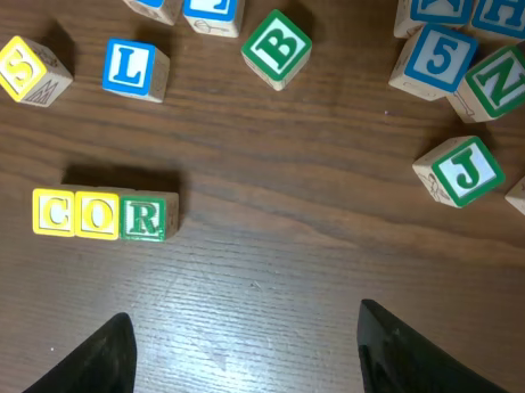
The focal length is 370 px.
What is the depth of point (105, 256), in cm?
27.1
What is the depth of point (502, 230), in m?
0.23
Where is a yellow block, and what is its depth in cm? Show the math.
Pixel: (17, 68)
Endpoints: (1, 51), (34, 84)
Apparent span = sqrt((34 - 1)^2 + (84 - 51)^2) = 47 px
Actual span ≈ 3.0 cm
Distance = focal length * actual span / apparent span = 370 * 3.0 / 47 = 23.6 cm
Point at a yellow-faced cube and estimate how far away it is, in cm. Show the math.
Pixel: (98, 204)
Endpoints: (96, 238), (98, 192)
Apparent span = sqrt((98 - 96)^2 + (238 - 192)^2) = 46 px
Actual span ≈ 2.9 cm
Distance = focal length * actual span / apparent span = 370 * 2.9 / 46 = 23.3 cm
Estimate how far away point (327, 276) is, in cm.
25.1
